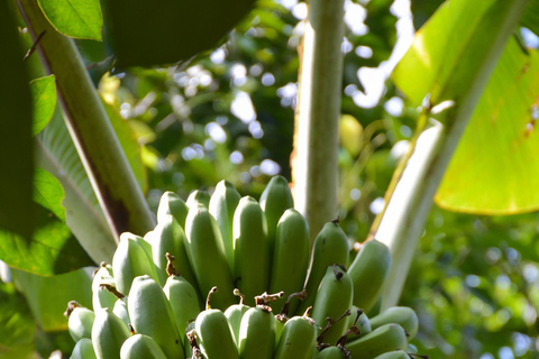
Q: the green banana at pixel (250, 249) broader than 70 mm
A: no
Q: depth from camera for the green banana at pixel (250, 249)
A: 106.5 cm
